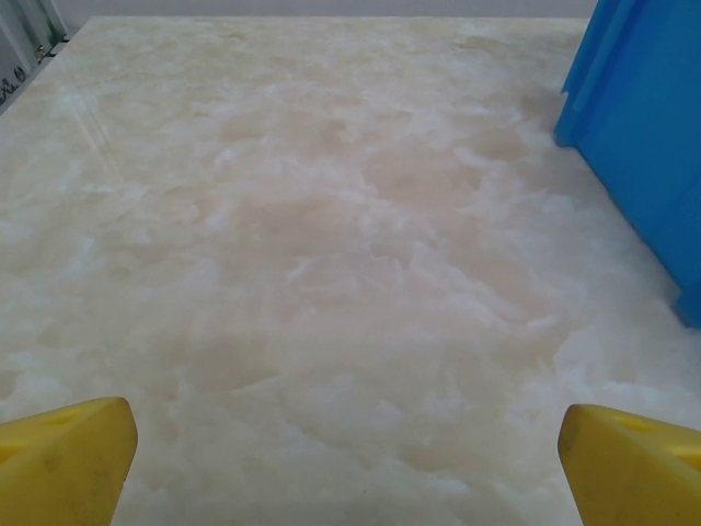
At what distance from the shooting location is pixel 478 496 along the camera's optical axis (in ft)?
0.51

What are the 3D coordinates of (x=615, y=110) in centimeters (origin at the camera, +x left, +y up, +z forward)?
(-15.0, 8.6, 23.5)

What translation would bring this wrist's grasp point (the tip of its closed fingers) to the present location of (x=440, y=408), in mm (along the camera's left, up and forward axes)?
(-39, -23, 81)

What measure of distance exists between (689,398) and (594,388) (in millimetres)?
38

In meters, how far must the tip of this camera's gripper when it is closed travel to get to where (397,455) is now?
0.08

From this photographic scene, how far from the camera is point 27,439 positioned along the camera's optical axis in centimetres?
7.0

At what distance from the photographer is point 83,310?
0.20 metres

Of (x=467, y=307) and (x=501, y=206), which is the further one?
(x=501, y=206)

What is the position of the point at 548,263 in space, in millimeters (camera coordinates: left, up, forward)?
(-105, 2, 220)

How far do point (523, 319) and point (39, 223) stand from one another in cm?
26.4

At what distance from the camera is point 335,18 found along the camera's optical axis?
1.347ft

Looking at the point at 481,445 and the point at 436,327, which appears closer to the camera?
the point at 481,445

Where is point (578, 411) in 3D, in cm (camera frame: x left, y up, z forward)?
(-4.9, -3.0, 8.9)

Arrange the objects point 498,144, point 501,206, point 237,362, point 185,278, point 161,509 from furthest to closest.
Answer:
point 498,144, point 501,206, point 185,278, point 237,362, point 161,509

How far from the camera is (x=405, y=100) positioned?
318 mm

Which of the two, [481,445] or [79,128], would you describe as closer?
[481,445]

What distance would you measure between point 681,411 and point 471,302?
0.303 feet

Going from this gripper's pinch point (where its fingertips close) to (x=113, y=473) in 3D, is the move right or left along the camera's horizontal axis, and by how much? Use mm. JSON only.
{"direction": "left", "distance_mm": 47}

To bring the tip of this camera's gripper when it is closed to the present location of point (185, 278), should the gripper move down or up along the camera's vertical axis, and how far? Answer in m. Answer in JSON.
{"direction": "up", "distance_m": 0.028}

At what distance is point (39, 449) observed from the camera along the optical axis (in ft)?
0.22

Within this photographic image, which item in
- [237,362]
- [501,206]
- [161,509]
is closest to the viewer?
[161,509]

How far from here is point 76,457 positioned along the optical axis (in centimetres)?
7.4

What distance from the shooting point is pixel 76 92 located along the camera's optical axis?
330mm

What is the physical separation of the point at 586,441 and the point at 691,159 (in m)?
0.17

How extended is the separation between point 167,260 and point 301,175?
0.09 metres

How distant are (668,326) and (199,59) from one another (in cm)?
37.5

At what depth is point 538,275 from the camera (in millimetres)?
216
